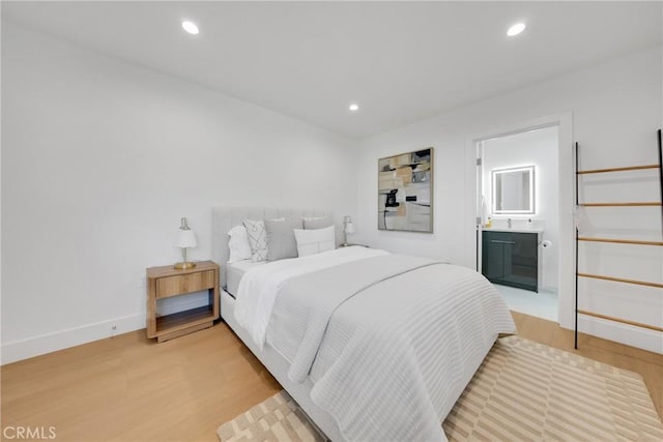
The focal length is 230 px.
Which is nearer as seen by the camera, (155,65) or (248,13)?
(248,13)

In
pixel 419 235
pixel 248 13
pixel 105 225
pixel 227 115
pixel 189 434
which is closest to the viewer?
pixel 189 434

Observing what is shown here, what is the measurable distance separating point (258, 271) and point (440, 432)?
4.92 feet

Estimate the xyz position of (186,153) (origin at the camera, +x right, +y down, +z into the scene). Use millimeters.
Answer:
(-1535, -715, 2447)

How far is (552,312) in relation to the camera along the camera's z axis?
105 inches

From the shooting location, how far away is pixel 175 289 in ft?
6.82

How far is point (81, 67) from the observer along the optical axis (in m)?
1.95

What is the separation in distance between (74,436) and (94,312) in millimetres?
1182

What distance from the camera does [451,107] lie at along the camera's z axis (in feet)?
9.76

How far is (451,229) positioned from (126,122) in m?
3.79

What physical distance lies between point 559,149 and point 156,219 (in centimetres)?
409

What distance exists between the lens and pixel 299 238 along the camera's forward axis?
8.77 feet

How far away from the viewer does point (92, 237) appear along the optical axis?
2006mm

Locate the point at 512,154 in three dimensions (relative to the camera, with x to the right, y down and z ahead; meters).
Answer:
(2.95, -1.08, 3.76)

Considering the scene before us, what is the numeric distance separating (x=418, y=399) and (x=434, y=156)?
3069mm

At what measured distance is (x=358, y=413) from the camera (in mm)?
938

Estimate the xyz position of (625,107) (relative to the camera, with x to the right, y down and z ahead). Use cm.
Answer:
(258, -100, 202)

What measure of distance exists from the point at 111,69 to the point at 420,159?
357cm

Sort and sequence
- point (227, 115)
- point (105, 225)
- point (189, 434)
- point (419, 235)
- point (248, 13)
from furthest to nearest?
point (419, 235)
point (227, 115)
point (105, 225)
point (248, 13)
point (189, 434)

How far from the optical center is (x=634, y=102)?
1987mm

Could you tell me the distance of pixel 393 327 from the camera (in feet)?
3.35
